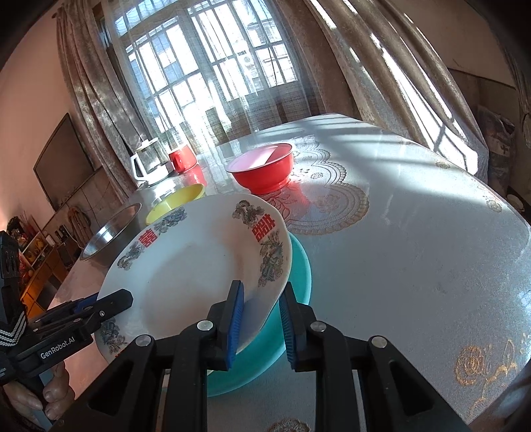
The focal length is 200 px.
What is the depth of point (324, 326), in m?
0.077
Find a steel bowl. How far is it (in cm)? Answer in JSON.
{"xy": [110, 233], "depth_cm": 37.7}
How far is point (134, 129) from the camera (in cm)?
95.9
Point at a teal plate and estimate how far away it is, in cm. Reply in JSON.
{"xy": [299, 266], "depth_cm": 16.6}
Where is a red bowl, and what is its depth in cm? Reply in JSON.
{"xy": [262, 169], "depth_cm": 27.3}
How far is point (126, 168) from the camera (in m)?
1.011
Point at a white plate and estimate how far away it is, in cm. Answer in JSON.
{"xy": [192, 266], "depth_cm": 19.0}
